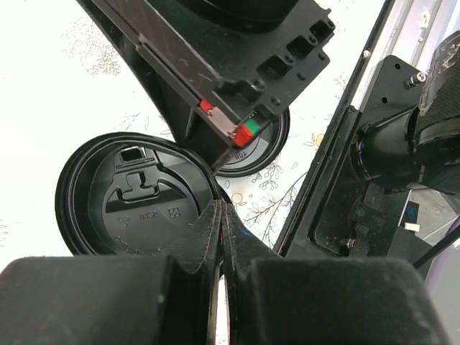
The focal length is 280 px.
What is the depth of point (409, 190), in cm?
23.4
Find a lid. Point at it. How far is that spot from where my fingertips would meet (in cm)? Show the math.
Where the fingertips would meet: pixel (221, 209), depth ~ 14.9 cm
Lid: pixel (131, 190), depth ~ 15.4 cm
Forward = object depth - fingertip depth = 15.4 - 14.9 = 0.5 cm
Right of the fingertips ~ -4.9 cm
Down from the fingertips ~ -1.0 cm
Straight-line distance = sqrt(forward**2 + right**2 + down**2) = sqrt(0.5**2 + (-4.9)**2 + (-1.0)**2) = 5.0 cm
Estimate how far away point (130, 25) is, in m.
0.091
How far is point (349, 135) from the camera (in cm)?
25.7
